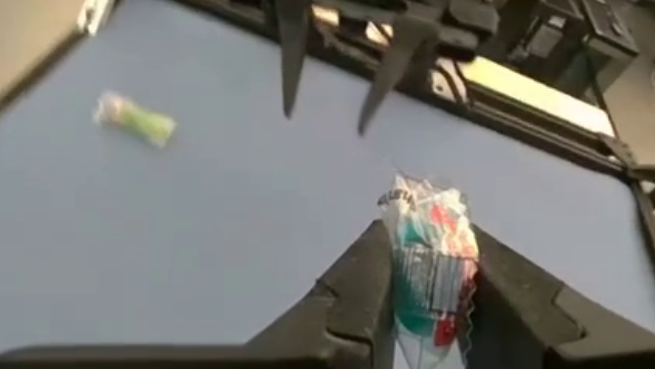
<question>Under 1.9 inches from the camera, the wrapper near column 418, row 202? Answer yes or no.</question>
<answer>no</answer>
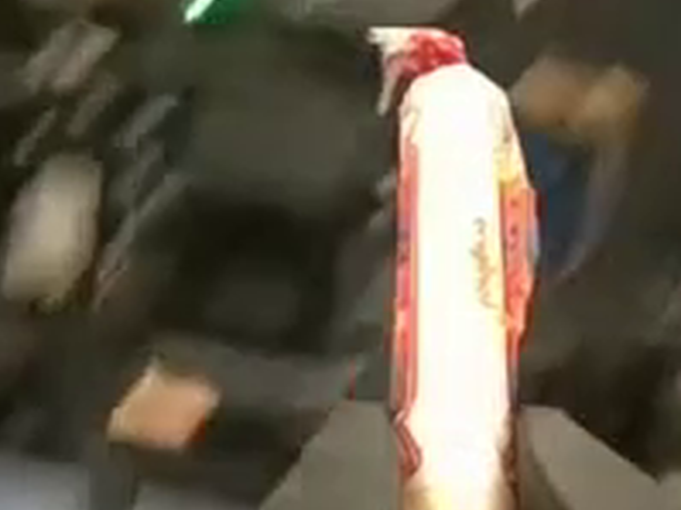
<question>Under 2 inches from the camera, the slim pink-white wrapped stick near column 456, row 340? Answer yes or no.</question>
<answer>no</answer>
